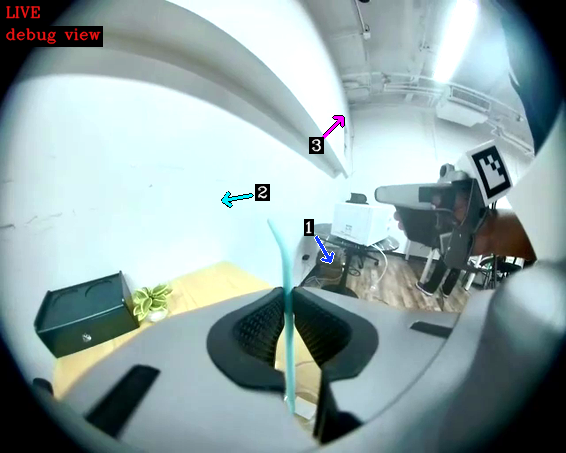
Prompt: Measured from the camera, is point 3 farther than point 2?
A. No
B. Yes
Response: B. Yes

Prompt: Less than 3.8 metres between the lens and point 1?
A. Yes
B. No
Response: A. Yes

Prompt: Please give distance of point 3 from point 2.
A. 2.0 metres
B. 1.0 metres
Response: A. 2.0 metres

